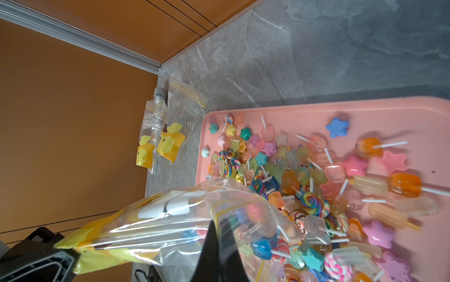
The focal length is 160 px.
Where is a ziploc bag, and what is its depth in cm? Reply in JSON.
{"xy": [186, 101], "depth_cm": 43.7}
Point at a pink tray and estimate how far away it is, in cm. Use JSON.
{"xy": [369, 119], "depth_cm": 18.1}
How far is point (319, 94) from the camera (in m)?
0.23
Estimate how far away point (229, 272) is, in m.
0.06
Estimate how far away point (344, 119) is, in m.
0.20
